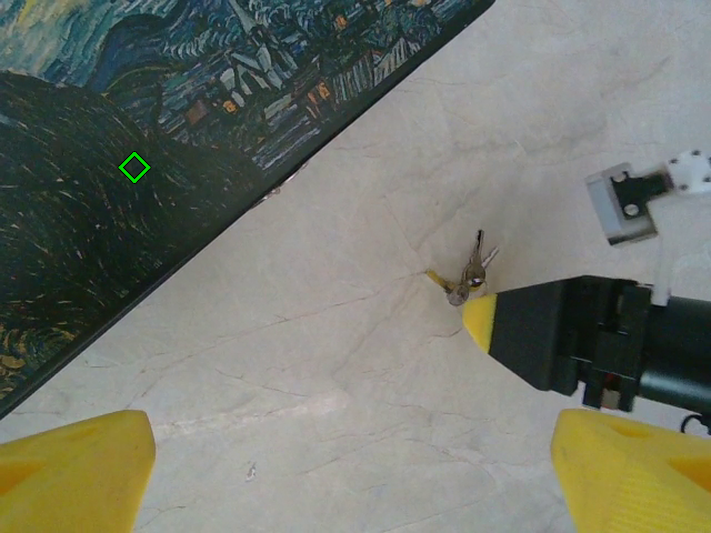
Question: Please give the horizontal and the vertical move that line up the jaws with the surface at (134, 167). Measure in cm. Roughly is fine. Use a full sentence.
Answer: The sideways and vertical offset from the gripper's axis to the surface at (134, 167) is 6 centimeters left and 4 centimeters up.

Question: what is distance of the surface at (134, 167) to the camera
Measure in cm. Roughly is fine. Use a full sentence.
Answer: The z-distance from the camera to the surface at (134, 167) is 12 centimeters.

